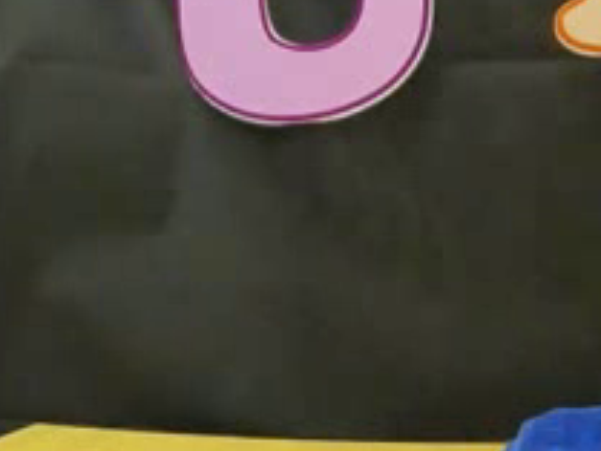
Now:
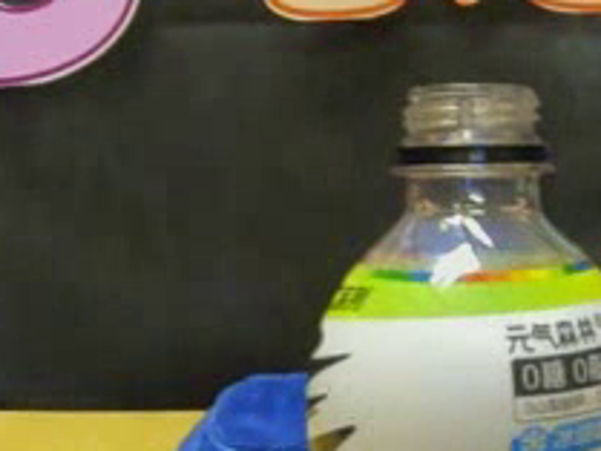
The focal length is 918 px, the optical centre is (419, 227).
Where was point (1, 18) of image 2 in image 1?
[290, 57]
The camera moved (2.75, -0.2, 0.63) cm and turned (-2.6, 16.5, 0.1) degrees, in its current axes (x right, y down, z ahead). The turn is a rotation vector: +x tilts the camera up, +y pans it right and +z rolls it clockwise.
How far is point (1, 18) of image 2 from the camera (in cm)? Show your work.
Same point in image 1: (290, 57)
Lens distortion: too large to triangulate
Depth by eye ≈ 69.2 cm
